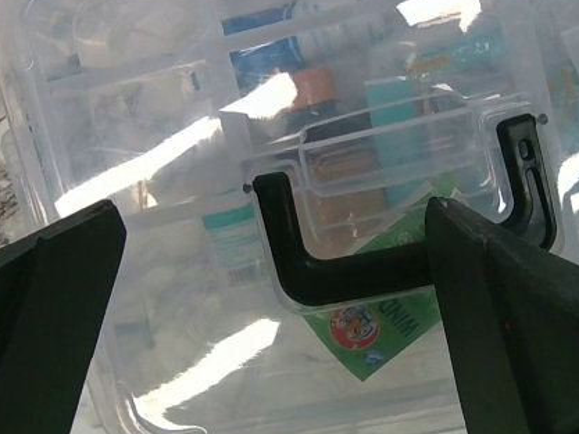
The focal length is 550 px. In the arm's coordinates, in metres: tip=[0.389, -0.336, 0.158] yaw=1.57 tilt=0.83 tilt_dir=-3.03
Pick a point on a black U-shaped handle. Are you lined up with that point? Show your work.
Black U-shaped handle: pixel (314, 282)
Where the gripper would land if it went straight down: (275, 208)
Gap right in the picture: about 0.011 m
Gap up in the picture: about -0.021 m
Picture right, in the arm's axes = (cos(yaw), sin(yaw)) = (cos(1.57), sin(1.57)) = (0.001, 1.000)
Picture up, in the arm's axes = (-sin(yaw), cos(yaw)) = (-1.000, 0.001)
Move = gap right * picture right + gap up * picture up = 0.011 * (0.001, 1.000) + (-0.021) * (-1.000, 0.001) = (0.021, 0.011) m
Target = tip + move = (0.389, -0.336) + (0.021, 0.011) = (0.410, -0.325) m
Length of the move = sqrt(0.021^2 + 0.011^2) = 0.024 m
Lined up (within 0.02 m)? 0.024 >= 0.02, so no
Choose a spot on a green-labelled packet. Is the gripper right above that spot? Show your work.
Green-labelled packet: pixel (367, 336)
Where the gripper would land if it went straight down: (275, 208)
Gap right in the picture: about 0.026 m
Gap up in the picture: about -0.040 m
Picture right, in the arm's axes = (cos(yaw), sin(yaw)) = (cos(1.57), sin(1.57)) = (0.001, 1.000)
Picture up, in the arm's axes = (-sin(yaw), cos(yaw)) = (-1.000, 0.001)
Move = gap right * picture right + gap up * picture up = 0.026 * (0.001, 1.000) + (-0.040) * (-1.000, 0.001) = (0.040, 0.026) m
Target = tip + move = (0.389, -0.336) + (0.040, 0.026) = (0.429, -0.310) m
Length of the move = sqrt(0.040^2 + 0.026^2) = 0.048 m
Lined up (within 0.02 m)? 0.048 >= 0.02, so no
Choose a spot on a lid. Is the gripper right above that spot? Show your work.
Lid: pixel (163, 38)
Where the gripper would land if it went straight down: (275, 208)
Gap right in the picture: about -0.081 m
Gap up in the picture: about 0.068 m
Picture right, in the arm's axes = (cos(yaw), sin(yaw)) = (cos(1.57), sin(1.57)) = (0.001, 1.000)
Picture up, in the arm's axes = (-sin(yaw), cos(yaw)) = (-1.000, 0.001)
Move = gap right * picture right + gap up * picture up = -0.081 * (0.001, 1.000) + 0.068 * (-1.000, 0.001) = (-0.068, -0.081) m
Target = tip + move = (0.389, -0.336) + (-0.068, -0.081) = (0.321, -0.417) m
Length of the move = sqrt((-0.068)^2 + (-0.081)^2) = 0.106 m
Lined up (within 0.02 m)? 0.106 >= 0.02, so no
